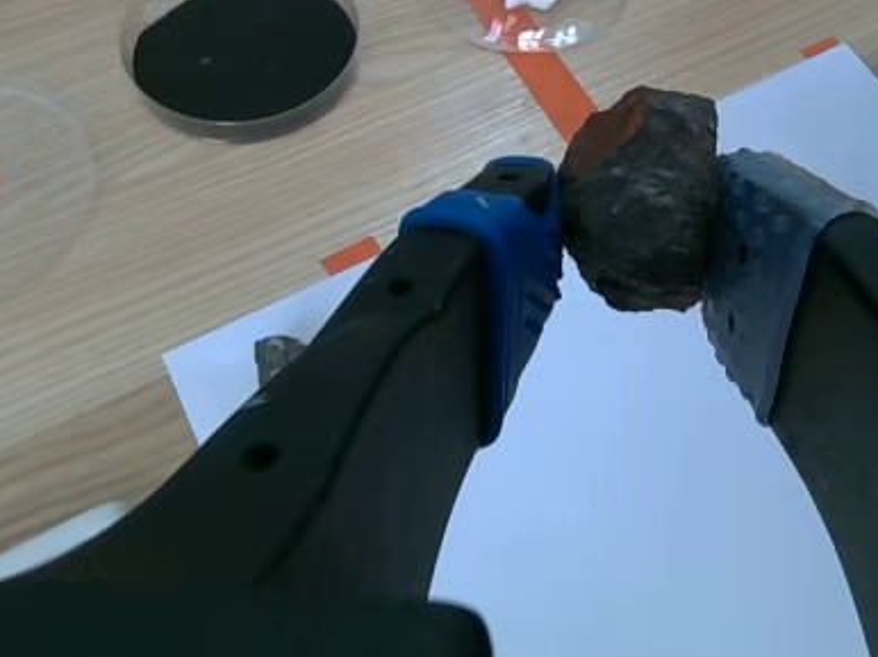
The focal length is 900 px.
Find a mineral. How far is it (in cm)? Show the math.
Pixel: (638, 196)
Edge pixels: (641, 87), (641, 310)
Size in pixels = 310 − 87 = 223 px
Physical size ≈ 3.4 cm
Depth = focal length × physical size ÷ size in pixels = 900 × 3.4 ÷ 223 = 13.7 cm
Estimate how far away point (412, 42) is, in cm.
36.0
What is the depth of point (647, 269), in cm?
13.0
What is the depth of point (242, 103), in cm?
32.9
